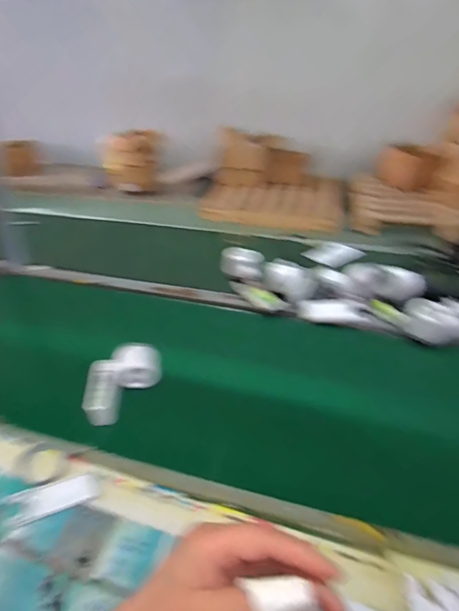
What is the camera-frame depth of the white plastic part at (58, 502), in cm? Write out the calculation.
Edges: (7, 520), (99, 485)
True size parallel to the image plane ≈ 12.1 cm
Size in the image = sqrt((99 - 7)^2 + (520 - 485)^2) = 98 px
Focal length ≈ 410 px
Distance = focal length * true size / size in the image = 410 * 12.1 / 98 = 50.6 cm
